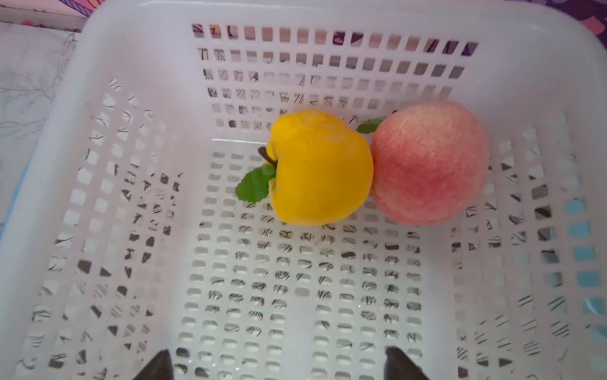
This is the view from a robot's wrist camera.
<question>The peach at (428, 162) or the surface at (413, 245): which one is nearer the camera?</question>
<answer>The peach at (428, 162)</answer>
